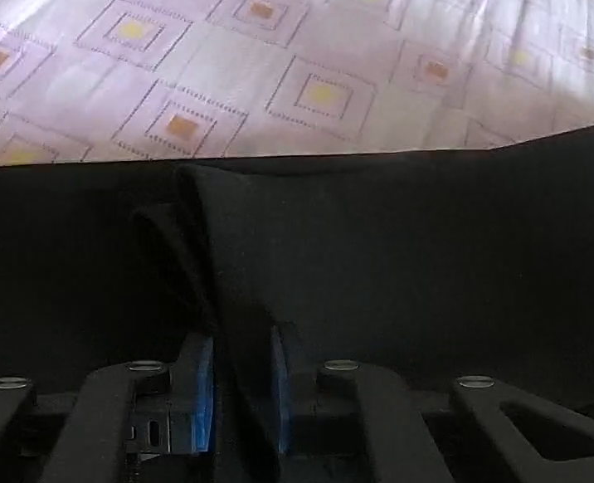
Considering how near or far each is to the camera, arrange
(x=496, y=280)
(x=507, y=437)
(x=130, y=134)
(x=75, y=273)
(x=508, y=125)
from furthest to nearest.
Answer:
1. (x=508, y=125)
2. (x=130, y=134)
3. (x=496, y=280)
4. (x=75, y=273)
5. (x=507, y=437)

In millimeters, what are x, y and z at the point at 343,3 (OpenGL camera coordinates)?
(25, 118, -297)

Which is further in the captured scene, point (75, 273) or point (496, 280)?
point (496, 280)

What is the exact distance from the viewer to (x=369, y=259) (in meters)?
0.18

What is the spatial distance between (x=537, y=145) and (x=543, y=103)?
72 millimetres

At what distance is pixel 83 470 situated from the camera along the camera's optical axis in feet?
0.24

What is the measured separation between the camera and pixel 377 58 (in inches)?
10.93

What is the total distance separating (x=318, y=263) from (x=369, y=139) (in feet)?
0.28

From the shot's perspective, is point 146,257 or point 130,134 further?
point 130,134

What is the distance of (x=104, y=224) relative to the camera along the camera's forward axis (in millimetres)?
175

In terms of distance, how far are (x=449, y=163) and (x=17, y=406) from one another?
171 mm

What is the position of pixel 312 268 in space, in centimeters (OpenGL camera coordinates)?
(0.4, -0.8, -17.7)

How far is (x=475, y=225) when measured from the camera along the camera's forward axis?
204 mm

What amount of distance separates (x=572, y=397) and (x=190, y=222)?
0.12 metres

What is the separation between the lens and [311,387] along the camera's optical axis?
10.6 cm

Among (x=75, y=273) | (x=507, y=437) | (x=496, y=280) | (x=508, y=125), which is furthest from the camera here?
(x=508, y=125)

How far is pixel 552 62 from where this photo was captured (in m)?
0.31

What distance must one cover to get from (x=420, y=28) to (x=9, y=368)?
0.25 metres

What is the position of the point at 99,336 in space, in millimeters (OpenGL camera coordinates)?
(-51, -25, -158)

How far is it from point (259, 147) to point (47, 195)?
0.277ft

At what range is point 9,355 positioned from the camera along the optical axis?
0.488ft

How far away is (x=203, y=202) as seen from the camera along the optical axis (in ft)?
0.57

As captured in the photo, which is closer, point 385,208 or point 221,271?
point 221,271
